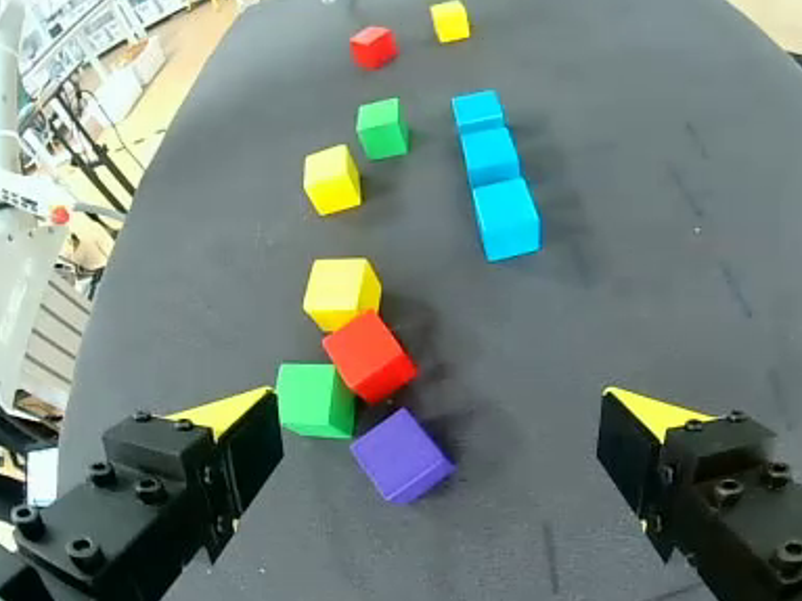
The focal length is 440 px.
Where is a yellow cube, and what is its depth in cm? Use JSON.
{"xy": [331, 183], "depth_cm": 27.2}
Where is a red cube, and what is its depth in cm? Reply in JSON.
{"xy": [373, 365], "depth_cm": 19.0}
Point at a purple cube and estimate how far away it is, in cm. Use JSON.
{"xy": [396, 455], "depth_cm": 16.3}
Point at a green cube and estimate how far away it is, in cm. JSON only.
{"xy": [313, 396], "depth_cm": 18.4}
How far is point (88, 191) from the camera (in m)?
1.780
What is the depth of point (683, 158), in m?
0.269
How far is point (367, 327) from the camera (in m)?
0.201
